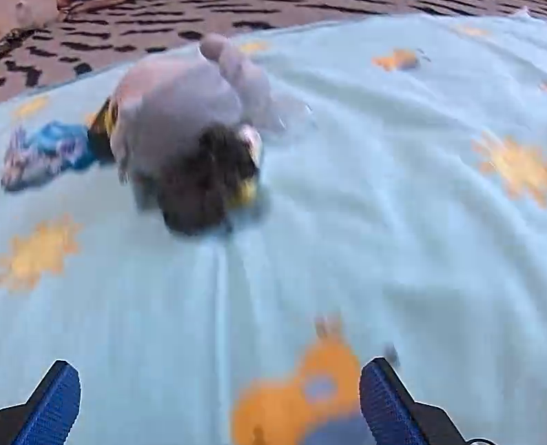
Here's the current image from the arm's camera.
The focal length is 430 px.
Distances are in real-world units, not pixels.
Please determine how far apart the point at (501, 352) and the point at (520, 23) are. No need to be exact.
Approx. 575 millimetres.
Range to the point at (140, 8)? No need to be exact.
Approx. 1095 millimetres.
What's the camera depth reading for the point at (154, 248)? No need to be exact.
Approx. 203 millimetres.
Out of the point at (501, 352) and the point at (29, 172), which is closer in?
The point at (501, 352).
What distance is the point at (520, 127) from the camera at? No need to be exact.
Approx. 244 millimetres.
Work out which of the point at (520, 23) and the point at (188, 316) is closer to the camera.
The point at (188, 316).
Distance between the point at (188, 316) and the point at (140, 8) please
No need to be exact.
Approx. 1198 millimetres.
